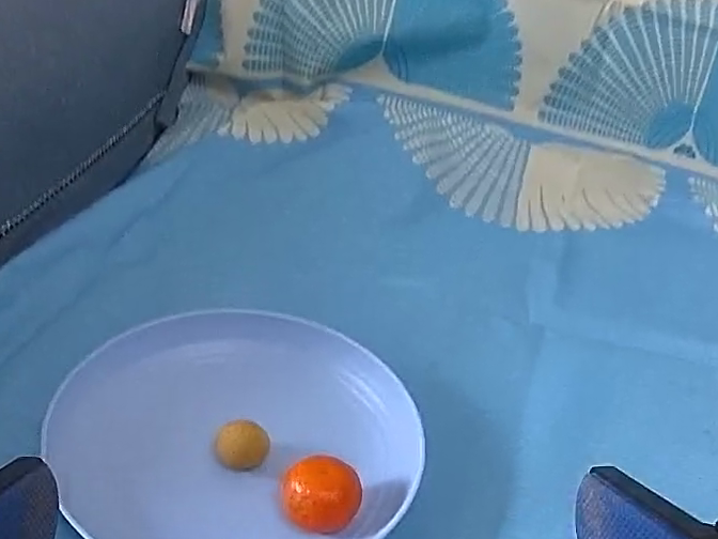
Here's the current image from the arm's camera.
**Question:** Would the gripper need to open wider for the pale blue plate at pixel <134, 420> than for the orange at pixel <317, 488>?
**Answer:** Yes.

**Question:** Suppose the robot's fingers can barely span the pale blue plate at pixel <134, 420>. Would they span the orange at pixel <317, 488>?
**Answer:** Yes.

